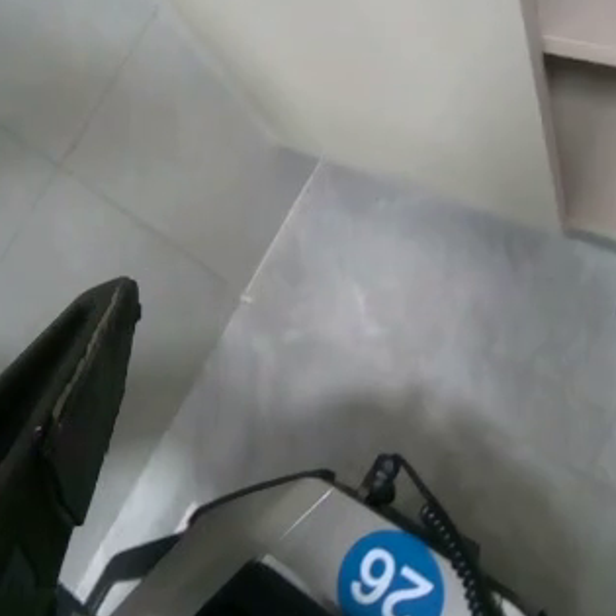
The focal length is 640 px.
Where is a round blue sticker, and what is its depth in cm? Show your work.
Location: (388, 573)
Opposite edges: (337, 589), (442, 589)
Apparent span = 442 − 337 = 105 px
Actual span ≈ 9.3 cm
Distance from the camera = focal length × actual span / apparent span = 640 × 9.3 / 105 = 56.7 cm
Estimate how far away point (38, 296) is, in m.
0.723
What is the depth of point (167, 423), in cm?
98.5
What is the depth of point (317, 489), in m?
0.611
